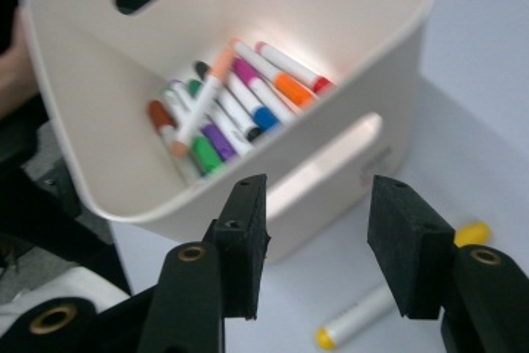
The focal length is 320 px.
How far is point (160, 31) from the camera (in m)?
0.32
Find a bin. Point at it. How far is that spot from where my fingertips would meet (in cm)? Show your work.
Where the fingertips would meet: at (312, 195), depth ≈ 11.2 cm
Bin: at (109, 55), depth ≈ 29.3 cm
Forward = object depth − fingertip depth = 29.3 − 11.2 = 18.1 cm
Right of the fingertips ≈ -17.3 cm
Down from the fingertips ≈ -11.8 cm
Straight-line distance = √(forward² + right² + down²) = √(18.1² + (-17.3)² + (-11.8)²) = 27.7 cm
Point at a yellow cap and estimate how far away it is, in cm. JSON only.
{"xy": [472, 233], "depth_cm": 21.0}
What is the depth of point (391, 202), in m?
0.08
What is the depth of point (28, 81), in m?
0.38
